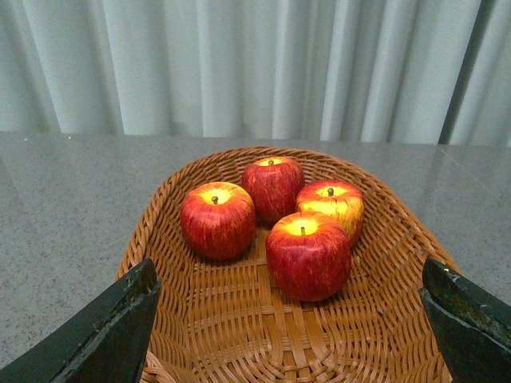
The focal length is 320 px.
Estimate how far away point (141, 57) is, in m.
0.585
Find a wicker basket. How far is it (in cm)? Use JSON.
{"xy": [226, 326], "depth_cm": 24.8}
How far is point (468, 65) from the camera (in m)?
0.572
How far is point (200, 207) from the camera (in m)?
0.281
